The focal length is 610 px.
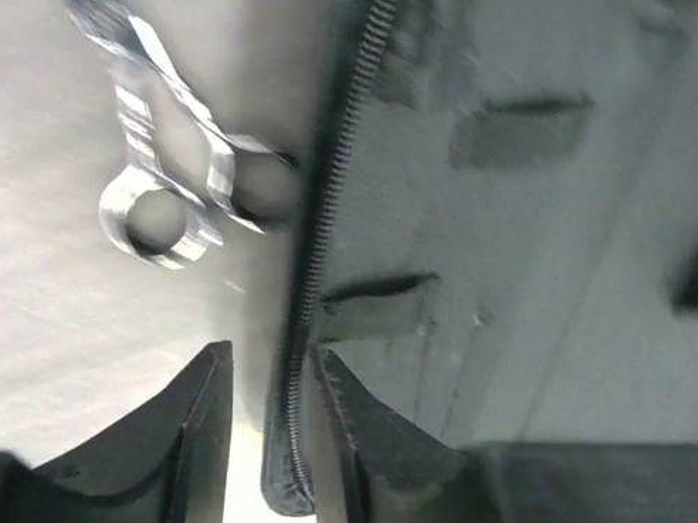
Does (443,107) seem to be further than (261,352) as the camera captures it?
No

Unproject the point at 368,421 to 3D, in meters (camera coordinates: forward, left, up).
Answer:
(0.093, -0.003, -0.024)

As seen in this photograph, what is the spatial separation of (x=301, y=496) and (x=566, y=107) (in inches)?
5.91

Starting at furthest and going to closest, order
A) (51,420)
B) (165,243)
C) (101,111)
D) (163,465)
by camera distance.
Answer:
(51,420)
(165,243)
(101,111)
(163,465)

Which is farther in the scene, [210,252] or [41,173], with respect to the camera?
[210,252]

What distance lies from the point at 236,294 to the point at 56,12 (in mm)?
91

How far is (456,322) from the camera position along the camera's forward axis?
0.655 feet

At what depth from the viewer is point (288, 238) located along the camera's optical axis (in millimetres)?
181

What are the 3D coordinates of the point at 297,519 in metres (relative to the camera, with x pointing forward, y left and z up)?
(0.243, 0.021, -0.105)

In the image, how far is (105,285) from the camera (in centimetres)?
17.6

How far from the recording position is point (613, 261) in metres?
0.20

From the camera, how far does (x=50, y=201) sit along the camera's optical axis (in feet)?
0.52

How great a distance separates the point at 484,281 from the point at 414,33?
0.258 ft

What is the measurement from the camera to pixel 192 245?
0.18 metres

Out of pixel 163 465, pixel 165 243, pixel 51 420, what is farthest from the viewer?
pixel 51 420

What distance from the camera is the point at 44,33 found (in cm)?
14.1

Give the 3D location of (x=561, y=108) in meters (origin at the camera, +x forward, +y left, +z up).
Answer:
(0.172, -0.056, 0.041)

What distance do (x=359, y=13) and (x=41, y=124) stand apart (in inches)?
3.31

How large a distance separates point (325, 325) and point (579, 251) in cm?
8.1

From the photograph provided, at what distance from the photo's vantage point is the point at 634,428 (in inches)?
9.57

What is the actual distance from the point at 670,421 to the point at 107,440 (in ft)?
0.75

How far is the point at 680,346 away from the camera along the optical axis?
225 millimetres
